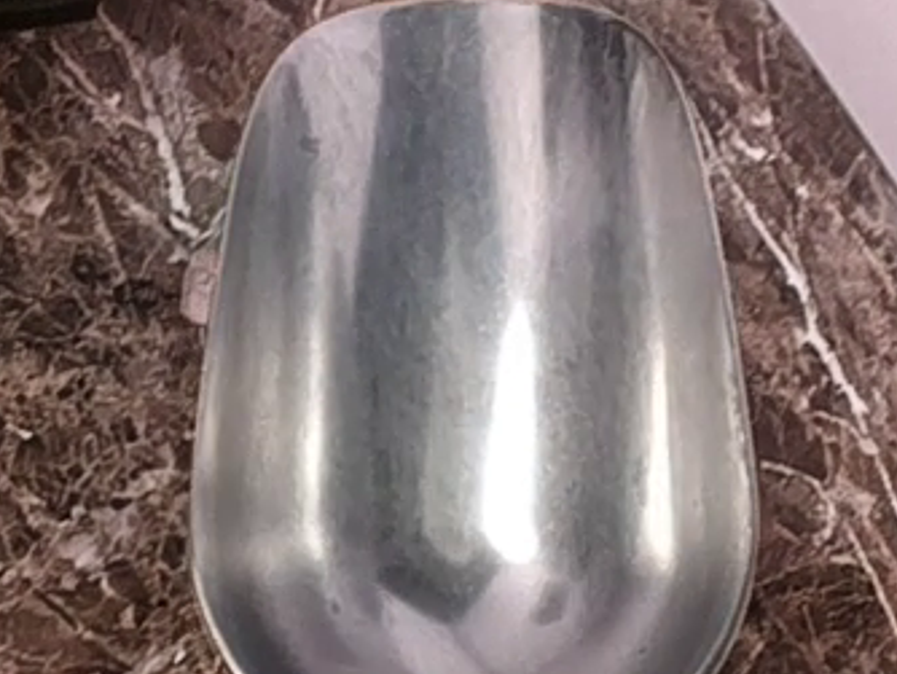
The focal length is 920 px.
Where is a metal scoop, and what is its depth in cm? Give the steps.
Location: (476, 463)
Opposite edges: (194, 507), (756, 507)
Span in pixels = 756 - 194 = 562 px
Actual span ~ 6.0 cm
Distance from the camera = focal length * actual span / span in pixels = 920 * 6.0 / 562 = 9.8 cm
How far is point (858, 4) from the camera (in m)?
0.475
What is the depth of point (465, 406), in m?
0.107
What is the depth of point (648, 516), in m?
0.101
